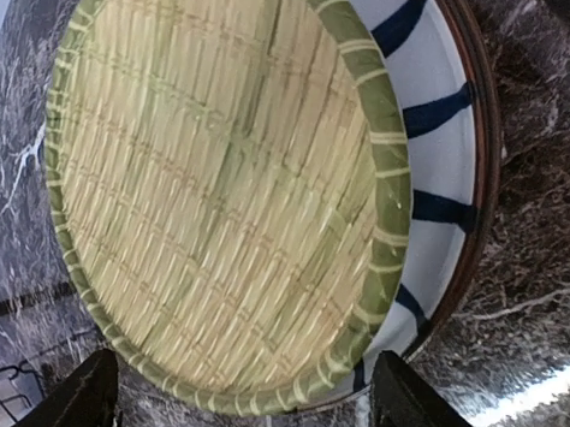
fingertip line-up move for the woven yellow plate at (218, 165) (cm; positive means left and down) = [0.9, -2.9]
gripper advance to level with the woven yellow plate at (218, 165) (cm) = 6.1
